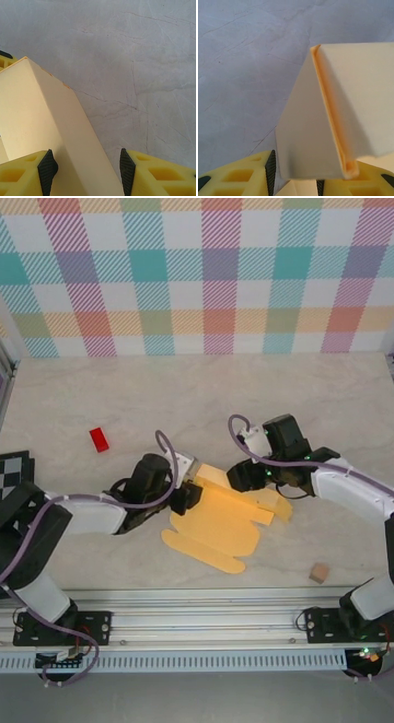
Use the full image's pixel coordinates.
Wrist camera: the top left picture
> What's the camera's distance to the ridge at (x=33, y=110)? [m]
I'd estimate 0.106 meters.
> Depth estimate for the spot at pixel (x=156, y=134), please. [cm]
Its depth is about 17.6 centimeters.
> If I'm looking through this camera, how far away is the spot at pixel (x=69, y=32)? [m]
I'd estimate 0.229 meters.
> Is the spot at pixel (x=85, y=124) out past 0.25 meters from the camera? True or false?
False.
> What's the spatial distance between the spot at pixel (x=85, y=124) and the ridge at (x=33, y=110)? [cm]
About 7.5 centimeters apart.
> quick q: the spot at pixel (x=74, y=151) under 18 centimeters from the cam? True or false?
True.
